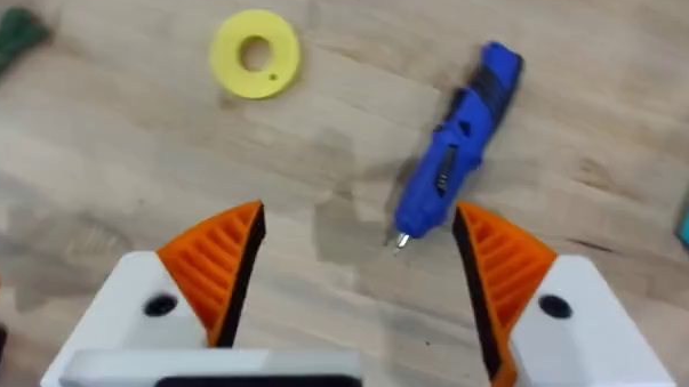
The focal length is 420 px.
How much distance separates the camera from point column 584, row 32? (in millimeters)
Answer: 419 millimeters
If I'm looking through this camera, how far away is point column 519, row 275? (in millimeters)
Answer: 164 millimeters
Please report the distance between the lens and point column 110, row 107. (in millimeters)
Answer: 436 millimeters
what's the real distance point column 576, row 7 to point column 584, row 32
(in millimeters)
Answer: 27 millimeters
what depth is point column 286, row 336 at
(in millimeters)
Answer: 439 millimeters
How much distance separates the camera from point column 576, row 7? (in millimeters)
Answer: 418 millimeters
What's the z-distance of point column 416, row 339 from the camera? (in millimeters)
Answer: 435 millimeters
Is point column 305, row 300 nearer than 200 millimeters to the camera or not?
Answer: No
